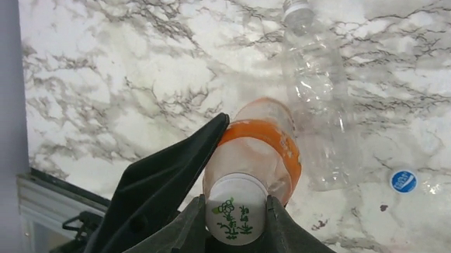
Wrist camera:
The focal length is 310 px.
(1) If a portrait-mode effect kept the foreground crisp and blurred the background, which of the bottle @ <254, 163> or the small blue cap @ <402, 181> would end up blurrier?
[a] the small blue cap
[b] the bottle
Solution: [a]
(2) Is a right pan the correct fix for the small blue cap @ <402, 181> being off-centre?
[a] yes
[b] no
Solution: [a]
(3) If the bottle @ <254, 163> were turned to face the small blue cap @ <402, 181>, would it be facing to the right or left in the photo?
[a] left
[b] right
Solution: [b]
(4) Advising a photographer using on-camera flash on two matching objects: which risks being underexposed, the bottle @ <254, 163> or the small blue cap @ <402, 181>?
[a] the bottle
[b] the small blue cap
Solution: [b]
